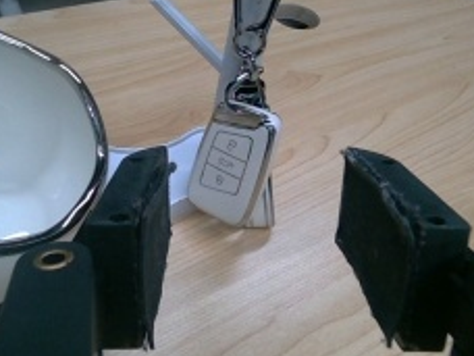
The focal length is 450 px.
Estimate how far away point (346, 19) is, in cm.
46.2
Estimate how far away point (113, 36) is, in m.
0.39
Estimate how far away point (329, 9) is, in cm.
47.5
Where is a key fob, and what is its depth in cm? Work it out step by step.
Pixel: (238, 146)
Opposite edges: (198, 154), (269, 172)
Apparent span = √((269 − 198)² + (172 − 154)²) = 73 px
Real span ≈ 3.9 cm
Distance = focal length × real span / apparent span = 450 × 3.9 / 73 = 24.0 cm
